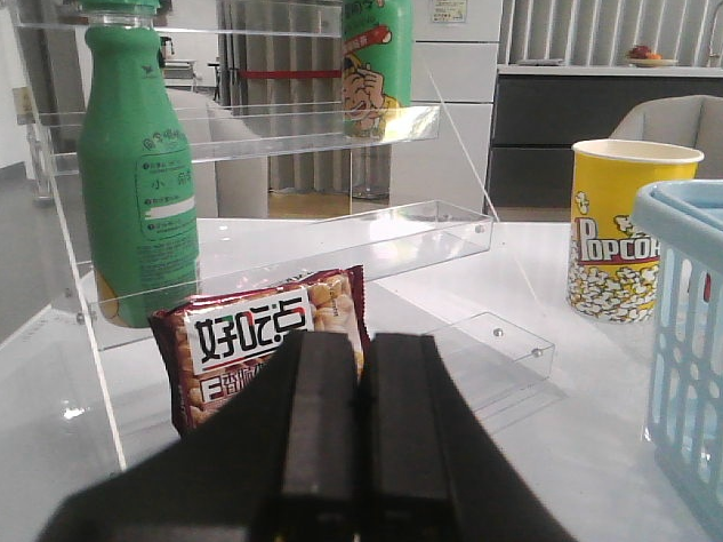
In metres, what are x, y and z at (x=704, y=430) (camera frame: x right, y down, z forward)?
(0.201, 0.093, 0.335)

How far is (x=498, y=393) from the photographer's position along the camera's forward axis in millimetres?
479

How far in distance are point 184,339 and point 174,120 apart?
131 millimetres

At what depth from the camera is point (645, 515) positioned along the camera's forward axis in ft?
1.17

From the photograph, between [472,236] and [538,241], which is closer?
[472,236]

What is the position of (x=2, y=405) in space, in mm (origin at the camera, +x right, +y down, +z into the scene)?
(-284, 106, 452)

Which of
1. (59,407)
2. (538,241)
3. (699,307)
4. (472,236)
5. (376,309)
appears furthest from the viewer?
(538,241)

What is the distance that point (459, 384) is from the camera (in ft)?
1.61

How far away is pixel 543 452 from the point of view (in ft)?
1.35

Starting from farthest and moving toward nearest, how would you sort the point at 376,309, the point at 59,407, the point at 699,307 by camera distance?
the point at 376,309 > the point at 59,407 > the point at 699,307

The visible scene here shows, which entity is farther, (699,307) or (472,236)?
(472,236)

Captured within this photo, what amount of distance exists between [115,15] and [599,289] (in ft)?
1.65

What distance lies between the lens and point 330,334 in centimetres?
11.3

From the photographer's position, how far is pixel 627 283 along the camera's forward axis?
0.57m

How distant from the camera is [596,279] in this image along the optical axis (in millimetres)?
587

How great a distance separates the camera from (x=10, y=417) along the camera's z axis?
43.9cm

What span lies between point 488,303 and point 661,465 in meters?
0.28

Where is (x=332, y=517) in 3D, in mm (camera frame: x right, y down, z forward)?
(-3, 30, 70)

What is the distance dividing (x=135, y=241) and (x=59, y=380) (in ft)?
0.73

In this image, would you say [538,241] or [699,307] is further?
[538,241]

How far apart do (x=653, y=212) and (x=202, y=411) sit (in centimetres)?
28.7

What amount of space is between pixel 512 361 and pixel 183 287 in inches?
12.23

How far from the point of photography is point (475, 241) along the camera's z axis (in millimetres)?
513
